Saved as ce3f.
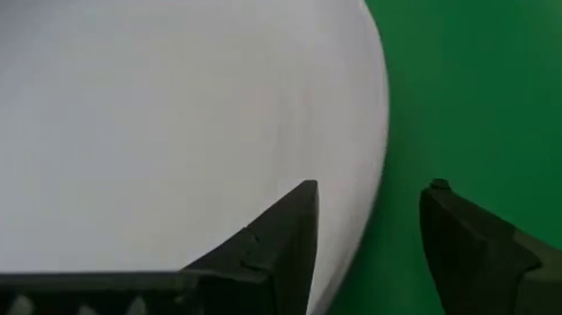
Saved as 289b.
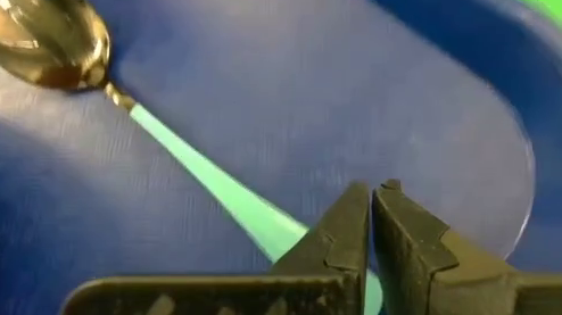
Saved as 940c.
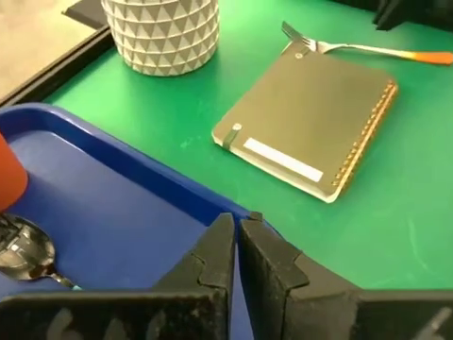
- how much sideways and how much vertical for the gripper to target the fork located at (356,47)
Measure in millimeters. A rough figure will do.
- Right by 168 millimetres, then up by 72 millimetres
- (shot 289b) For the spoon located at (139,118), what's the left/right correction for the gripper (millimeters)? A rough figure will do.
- Left by 88 millimetres
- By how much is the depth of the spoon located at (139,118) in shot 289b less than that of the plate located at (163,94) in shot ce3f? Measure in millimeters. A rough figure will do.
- 33 millimetres
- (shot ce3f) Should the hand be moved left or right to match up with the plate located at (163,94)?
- Left
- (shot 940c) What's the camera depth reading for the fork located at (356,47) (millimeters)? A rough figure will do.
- Roughly 365 millimetres
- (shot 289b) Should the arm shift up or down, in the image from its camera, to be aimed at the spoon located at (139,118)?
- Up
